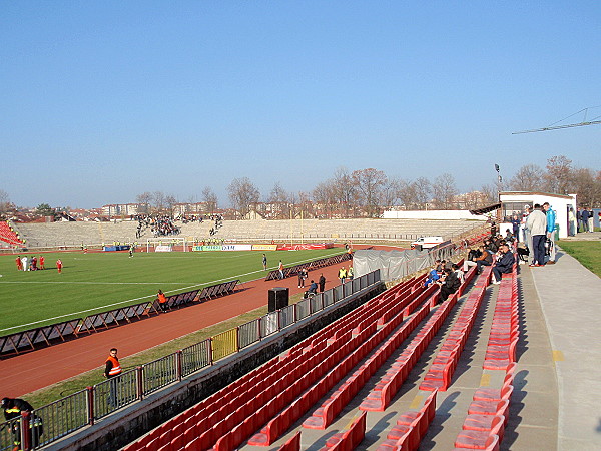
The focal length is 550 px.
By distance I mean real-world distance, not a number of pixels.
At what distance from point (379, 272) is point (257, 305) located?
805cm

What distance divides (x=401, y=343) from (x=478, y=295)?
457cm

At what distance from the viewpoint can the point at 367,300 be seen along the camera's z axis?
2981cm

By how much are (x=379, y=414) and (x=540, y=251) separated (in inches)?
683

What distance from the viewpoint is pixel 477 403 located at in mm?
8148

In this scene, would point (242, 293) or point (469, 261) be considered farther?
point (242, 293)

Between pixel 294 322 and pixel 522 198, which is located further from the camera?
pixel 522 198

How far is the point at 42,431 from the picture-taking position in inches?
392

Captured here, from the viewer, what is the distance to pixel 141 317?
26109 mm

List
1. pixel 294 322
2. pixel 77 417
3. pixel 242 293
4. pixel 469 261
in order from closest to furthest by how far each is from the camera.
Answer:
pixel 77 417, pixel 294 322, pixel 469 261, pixel 242 293

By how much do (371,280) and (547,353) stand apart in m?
19.7

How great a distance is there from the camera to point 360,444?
8.18 m

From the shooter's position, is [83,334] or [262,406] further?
[83,334]

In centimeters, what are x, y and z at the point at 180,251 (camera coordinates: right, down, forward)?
(-1665, 355, 7594)

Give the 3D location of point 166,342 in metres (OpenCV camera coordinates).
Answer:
(-5.05, 4.41, 20.62)

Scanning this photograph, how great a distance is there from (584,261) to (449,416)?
2320 centimetres

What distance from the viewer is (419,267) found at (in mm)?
33250

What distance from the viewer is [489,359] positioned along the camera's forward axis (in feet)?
36.2

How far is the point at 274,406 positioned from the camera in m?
10.6

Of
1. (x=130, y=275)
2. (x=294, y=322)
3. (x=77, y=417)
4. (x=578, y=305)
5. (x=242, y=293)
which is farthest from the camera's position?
(x=130, y=275)

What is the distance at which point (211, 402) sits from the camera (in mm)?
11352

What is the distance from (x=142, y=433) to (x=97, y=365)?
6.72m

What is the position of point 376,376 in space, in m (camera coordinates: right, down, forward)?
(1.67, 3.32, 12.03)
